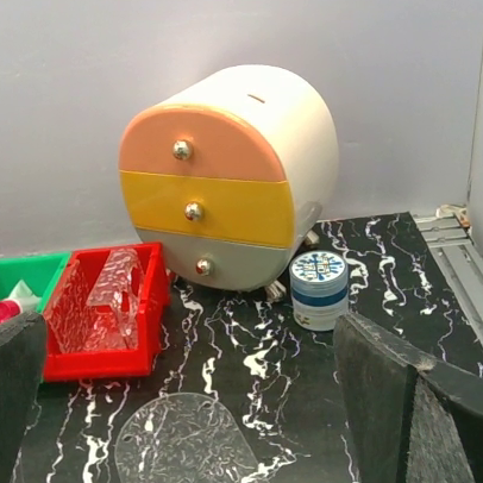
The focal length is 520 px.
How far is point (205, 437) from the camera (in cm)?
49.2
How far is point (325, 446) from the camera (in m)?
0.464
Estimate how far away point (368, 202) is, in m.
0.785
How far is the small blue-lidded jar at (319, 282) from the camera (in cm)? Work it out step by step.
Actual size ≈ 9.0 cm
Edge pixels: (319, 251), (319, 331)
Size in the image = 331 - 251 = 80 px
Depth = focal length × actual size / size in the image = 520 × 9.0 / 80 = 58.5 cm
